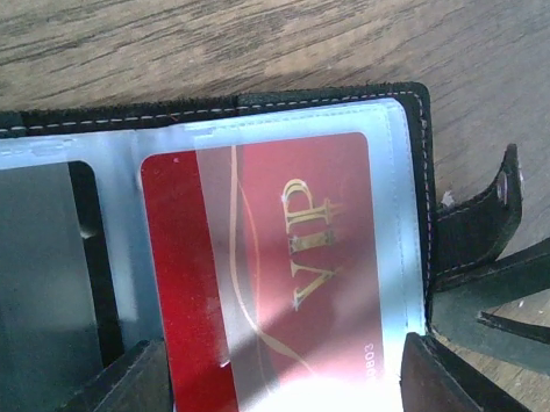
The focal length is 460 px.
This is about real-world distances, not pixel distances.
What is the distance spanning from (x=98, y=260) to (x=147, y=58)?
0.142 ft

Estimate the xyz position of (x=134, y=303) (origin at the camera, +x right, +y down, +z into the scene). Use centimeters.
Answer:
(-2.7, 1.9, 8.9)

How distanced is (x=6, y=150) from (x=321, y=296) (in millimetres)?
71

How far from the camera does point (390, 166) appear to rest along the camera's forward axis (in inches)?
4.52

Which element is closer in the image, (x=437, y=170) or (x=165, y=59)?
(x=165, y=59)

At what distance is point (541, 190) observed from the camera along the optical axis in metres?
0.168

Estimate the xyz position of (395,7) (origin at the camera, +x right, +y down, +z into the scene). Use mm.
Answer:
(35, -57, 128)

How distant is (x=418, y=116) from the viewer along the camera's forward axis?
4.84 inches

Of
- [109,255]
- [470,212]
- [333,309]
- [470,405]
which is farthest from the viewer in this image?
[470,212]

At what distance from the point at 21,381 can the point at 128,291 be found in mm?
23

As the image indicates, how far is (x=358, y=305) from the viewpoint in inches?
4.44

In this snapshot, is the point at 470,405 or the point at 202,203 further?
the point at 202,203

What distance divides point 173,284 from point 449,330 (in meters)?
0.088

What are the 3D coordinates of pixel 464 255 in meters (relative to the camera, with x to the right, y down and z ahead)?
(0.055, 0.015, 0.132)

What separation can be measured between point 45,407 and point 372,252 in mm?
77

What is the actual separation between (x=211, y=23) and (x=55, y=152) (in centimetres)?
4.5

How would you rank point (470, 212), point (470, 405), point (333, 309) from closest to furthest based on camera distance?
point (470, 405) < point (333, 309) < point (470, 212)

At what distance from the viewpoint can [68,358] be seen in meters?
0.085

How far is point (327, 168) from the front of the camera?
0.106m

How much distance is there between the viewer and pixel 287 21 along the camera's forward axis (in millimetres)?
112

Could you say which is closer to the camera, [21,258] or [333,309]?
[21,258]

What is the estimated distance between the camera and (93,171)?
0.085m

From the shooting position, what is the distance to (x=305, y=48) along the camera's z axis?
0.376ft
